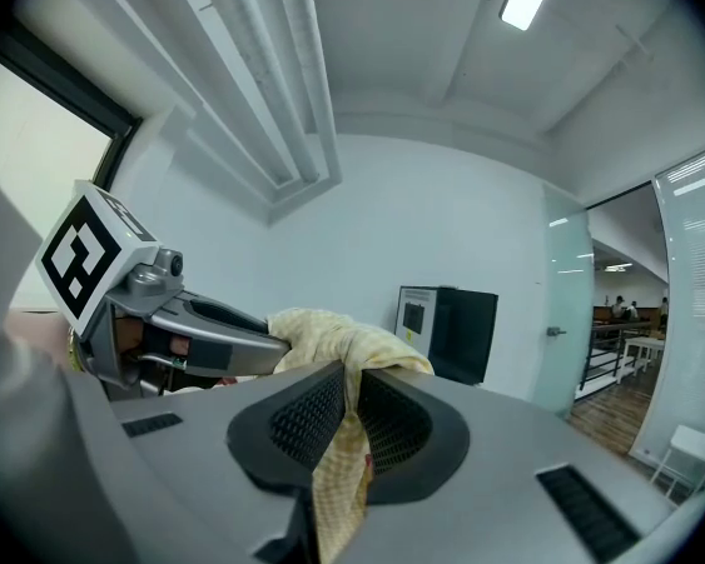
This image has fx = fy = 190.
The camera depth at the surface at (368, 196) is 136 centimeters.
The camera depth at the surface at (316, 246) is 136 centimeters.
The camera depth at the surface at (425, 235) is 133 centimeters.
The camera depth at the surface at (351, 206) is 136 centimeters.
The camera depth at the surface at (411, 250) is 133 centimeters.
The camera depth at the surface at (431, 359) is 77 centimeters.
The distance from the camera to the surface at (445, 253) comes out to 131 centimeters.
